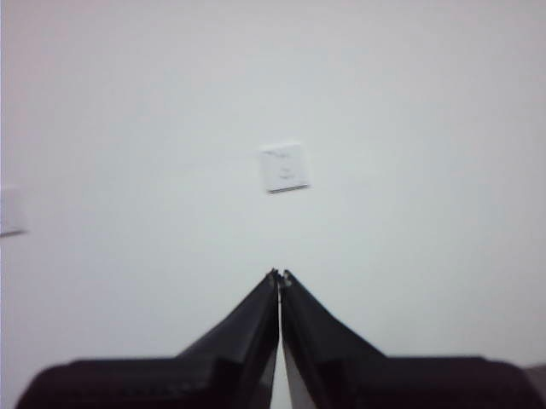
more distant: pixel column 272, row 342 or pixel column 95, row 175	pixel column 95, row 175
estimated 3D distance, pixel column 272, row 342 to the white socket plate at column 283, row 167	70.2 cm
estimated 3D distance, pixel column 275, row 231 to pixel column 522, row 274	53.5 cm
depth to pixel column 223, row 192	80.3 cm
